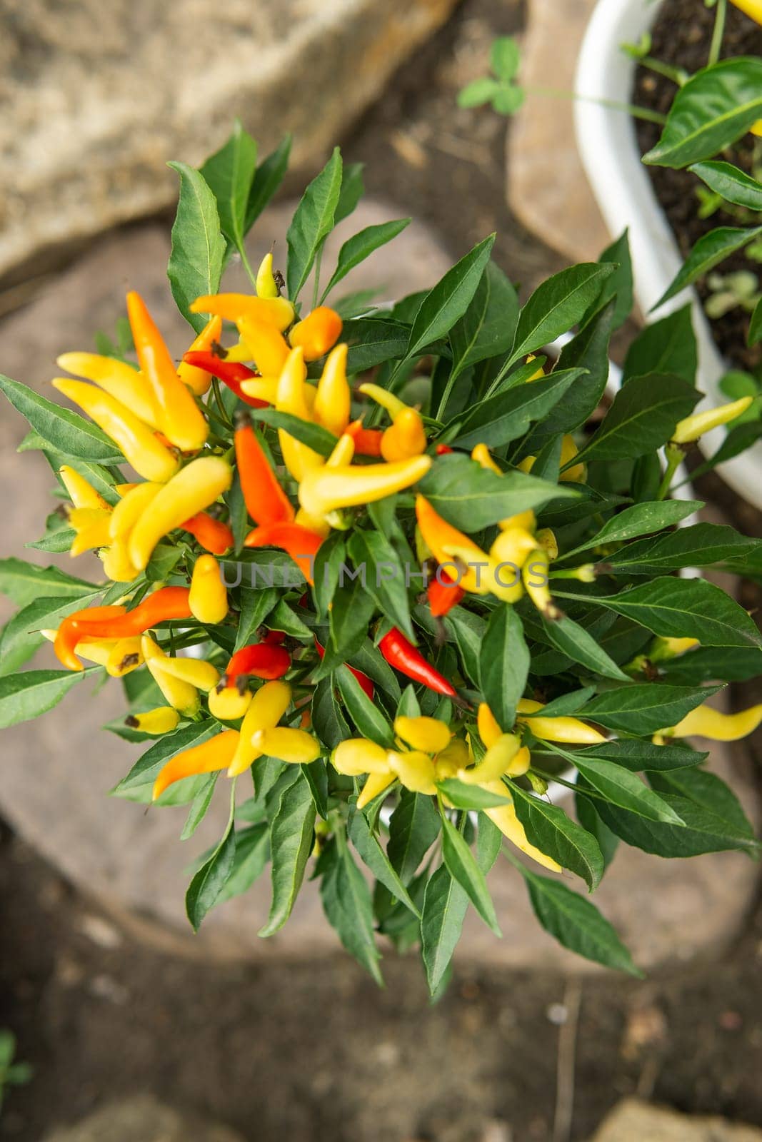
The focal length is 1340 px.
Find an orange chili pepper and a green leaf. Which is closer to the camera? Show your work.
Orange chili pepper: at (259, 479), depth ≈ 32.7 cm
Green leaf: at (194, 245), depth ≈ 38.5 cm
Comparison: 32.7 < 38.5
Closer to the camera: orange chili pepper
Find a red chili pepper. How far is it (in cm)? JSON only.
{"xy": [119, 622], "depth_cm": 35.1}
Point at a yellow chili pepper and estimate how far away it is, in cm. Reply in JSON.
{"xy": [165, 382], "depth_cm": 33.0}
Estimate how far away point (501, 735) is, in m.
0.338
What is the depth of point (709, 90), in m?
0.329
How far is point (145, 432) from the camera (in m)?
0.336
